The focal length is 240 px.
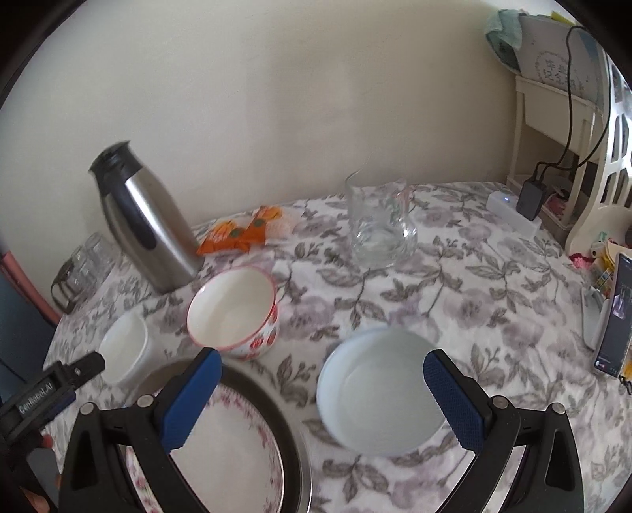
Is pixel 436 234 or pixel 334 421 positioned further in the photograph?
pixel 436 234

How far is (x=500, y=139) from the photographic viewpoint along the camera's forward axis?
1.291 feet

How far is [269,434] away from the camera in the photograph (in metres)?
0.165

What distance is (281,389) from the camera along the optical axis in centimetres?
24.0

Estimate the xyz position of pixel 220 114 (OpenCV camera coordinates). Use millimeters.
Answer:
(-197, -323, 370)

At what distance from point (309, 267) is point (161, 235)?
0.240m

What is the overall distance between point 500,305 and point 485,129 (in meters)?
0.430

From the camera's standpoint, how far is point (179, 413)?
0.063 m

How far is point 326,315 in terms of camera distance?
0.295m

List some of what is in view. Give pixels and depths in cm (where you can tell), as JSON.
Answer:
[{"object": "metal pan", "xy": [294, 430], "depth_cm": 16.2}, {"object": "glass", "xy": [379, 225]}, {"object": "steel jug", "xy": [146, 217]}, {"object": "pale bowl", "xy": [375, 391], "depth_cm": 20.8}, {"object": "flowered tablecloth", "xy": [454, 284], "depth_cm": 28.3}, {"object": "floral plate", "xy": [233, 454], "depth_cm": 17.5}]

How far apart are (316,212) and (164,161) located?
0.374 meters

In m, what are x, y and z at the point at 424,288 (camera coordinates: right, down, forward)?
(0.130, 0.013, 0.285)

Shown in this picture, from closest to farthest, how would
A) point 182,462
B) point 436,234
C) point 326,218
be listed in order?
point 182,462, point 436,234, point 326,218

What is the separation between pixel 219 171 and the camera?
18.14 inches

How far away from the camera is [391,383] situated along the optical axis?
0.681 feet

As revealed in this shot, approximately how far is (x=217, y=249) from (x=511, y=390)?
467mm

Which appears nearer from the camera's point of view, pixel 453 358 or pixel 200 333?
pixel 453 358

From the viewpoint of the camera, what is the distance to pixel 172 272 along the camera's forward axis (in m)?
0.358
